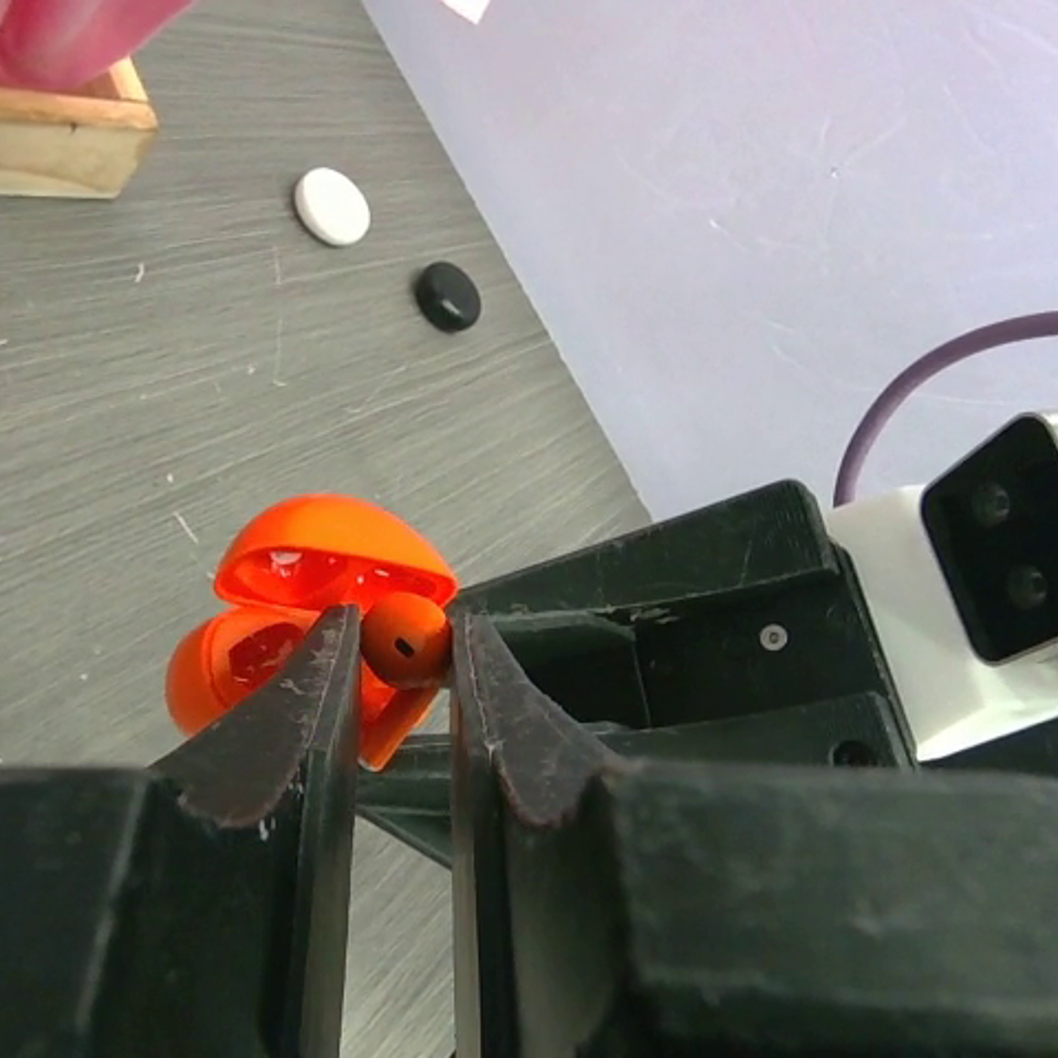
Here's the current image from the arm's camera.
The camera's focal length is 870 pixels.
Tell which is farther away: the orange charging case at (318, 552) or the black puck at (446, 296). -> The black puck
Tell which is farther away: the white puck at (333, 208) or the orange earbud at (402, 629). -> The white puck
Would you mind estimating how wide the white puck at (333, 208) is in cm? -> 4.9 cm
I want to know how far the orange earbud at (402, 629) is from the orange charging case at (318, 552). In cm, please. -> 1.9 cm
